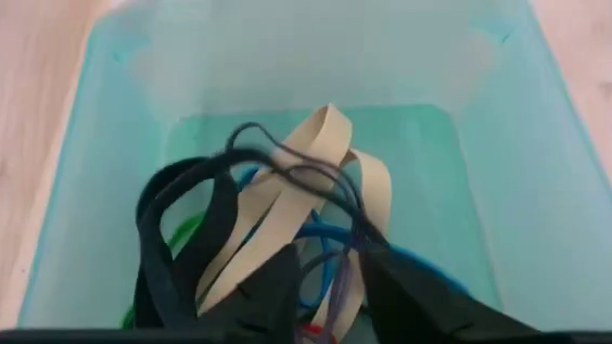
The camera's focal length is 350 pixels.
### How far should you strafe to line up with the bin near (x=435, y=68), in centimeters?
The side-to-side move that centers the gripper on the bin is 7.1 centimeters to the right.

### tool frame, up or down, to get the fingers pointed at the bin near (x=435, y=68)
For pointing at the bin near (x=435, y=68), the required vertical shift in the gripper frame is up.

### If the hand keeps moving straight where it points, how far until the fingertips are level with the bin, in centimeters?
In the gripper's forward direction, the gap from the tips to the bin measures 12.3 centimeters.

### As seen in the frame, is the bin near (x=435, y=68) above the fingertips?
Yes.

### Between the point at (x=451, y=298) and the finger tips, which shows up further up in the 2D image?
In the 2D image, the finger tips appear further up.

